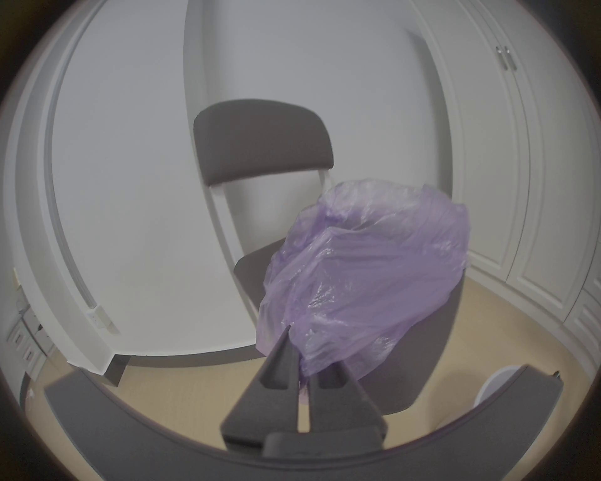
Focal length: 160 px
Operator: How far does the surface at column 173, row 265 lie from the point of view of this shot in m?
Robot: 0.364 m
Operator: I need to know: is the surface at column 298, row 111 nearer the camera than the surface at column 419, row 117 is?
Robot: yes
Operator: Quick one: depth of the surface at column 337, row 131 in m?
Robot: 0.612 m
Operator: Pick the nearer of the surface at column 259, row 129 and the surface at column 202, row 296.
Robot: the surface at column 259, row 129
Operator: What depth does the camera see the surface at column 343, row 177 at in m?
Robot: 0.686 m
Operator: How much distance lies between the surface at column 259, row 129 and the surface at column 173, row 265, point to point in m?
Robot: 0.408 m
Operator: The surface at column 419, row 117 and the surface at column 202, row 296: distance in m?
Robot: 1.345 m
